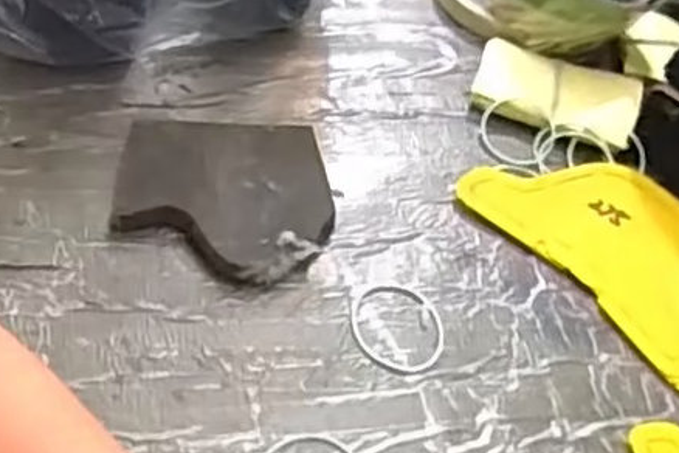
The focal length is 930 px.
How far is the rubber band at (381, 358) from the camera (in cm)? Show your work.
Endpoints: (404, 285), (404, 379)
Physical size ≈ 4.5 cm
Size in pixels = 379 - 285 = 94 px
Depth = focal length × physical size / size in pixels = 930 × 4.5 / 94 = 44.5 cm
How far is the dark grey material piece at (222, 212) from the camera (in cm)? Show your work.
Endpoints: (110, 203), (335, 203)
Physical size ≈ 11.5 cm
Size in pixels = 335 - 110 = 225 px
Depth = focal length × physical size / size in pixels = 930 × 11.5 / 225 = 47.5 cm
